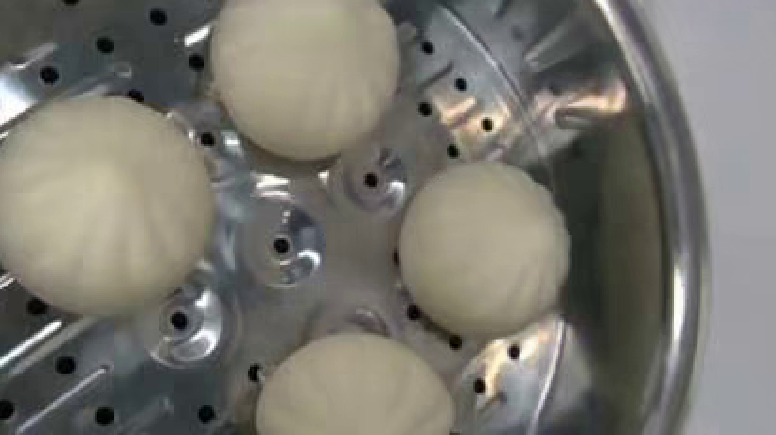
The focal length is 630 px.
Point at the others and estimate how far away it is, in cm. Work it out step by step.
Pixel: (97, 203)
Edges: (16, 129), (181, 280)
Size in the image = sqrt((181 - 16)^2 + (280 - 129)^2) = 224 px
True size: about 6.8 cm
Depth = focal length * true size / size in the image = 630 * 6.8 / 224 = 19.1 cm
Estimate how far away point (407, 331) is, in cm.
26.7
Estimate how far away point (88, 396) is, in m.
0.23
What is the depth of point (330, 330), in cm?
25.6
